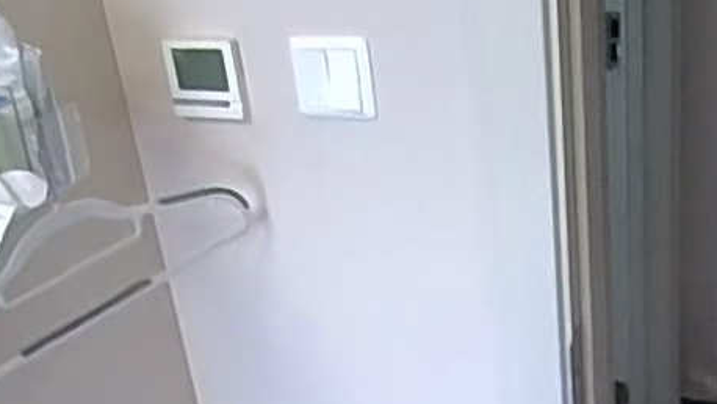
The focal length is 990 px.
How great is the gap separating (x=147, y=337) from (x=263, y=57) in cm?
40.8

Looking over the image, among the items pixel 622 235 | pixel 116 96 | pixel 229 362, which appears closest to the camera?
pixel 116 96

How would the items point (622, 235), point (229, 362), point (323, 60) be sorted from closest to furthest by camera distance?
point (323, 60) → point (229, 362) → point (622, 235)

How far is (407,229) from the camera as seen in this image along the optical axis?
1057 millimetres

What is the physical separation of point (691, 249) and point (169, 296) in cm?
147.6

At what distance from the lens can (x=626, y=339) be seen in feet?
8.017

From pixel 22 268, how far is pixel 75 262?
54 mm

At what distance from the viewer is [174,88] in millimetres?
1053

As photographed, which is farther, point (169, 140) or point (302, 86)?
point (169, 140)

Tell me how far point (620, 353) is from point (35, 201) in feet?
6.264

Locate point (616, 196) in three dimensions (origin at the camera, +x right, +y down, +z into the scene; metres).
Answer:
(0.588, -0.013, 2.258)

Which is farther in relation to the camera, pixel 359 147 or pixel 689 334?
pixel 689 334

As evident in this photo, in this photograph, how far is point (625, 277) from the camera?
2353mm

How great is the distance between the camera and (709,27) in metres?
2.037

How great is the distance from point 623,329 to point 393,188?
5.040 feet

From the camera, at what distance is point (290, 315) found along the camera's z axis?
1175 mm

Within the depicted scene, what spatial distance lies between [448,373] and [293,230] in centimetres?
23.9

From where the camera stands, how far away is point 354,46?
3.160ft

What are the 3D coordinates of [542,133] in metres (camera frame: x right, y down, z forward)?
(0.170, -0.063, 0.915)

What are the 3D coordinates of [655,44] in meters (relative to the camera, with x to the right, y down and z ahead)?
(0.624, -0.331, 2.072)

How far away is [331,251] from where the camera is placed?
1104mm

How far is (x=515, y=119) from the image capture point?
0.923 m

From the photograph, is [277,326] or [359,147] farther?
[277,326]
